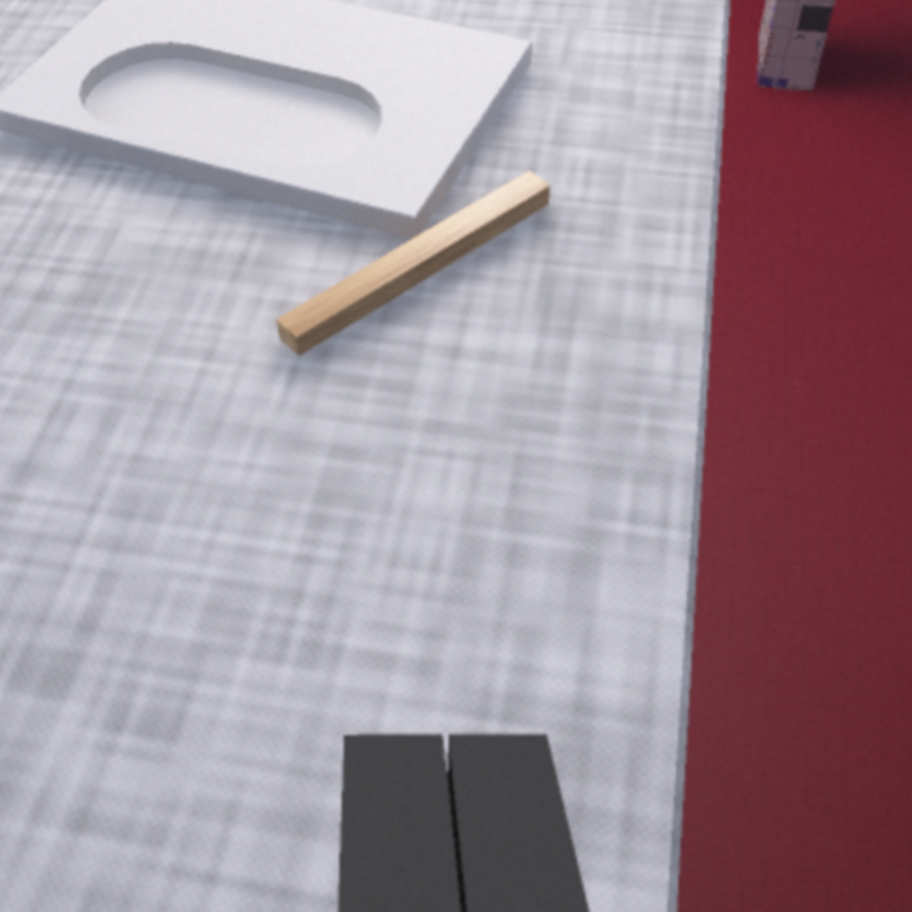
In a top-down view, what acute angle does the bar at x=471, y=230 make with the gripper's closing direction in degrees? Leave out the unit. 39
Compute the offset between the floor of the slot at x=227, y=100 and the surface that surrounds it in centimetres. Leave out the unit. 0.6
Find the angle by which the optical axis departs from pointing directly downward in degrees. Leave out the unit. 39
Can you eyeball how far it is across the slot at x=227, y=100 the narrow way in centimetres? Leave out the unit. 4.9
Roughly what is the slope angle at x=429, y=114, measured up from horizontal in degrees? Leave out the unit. 0
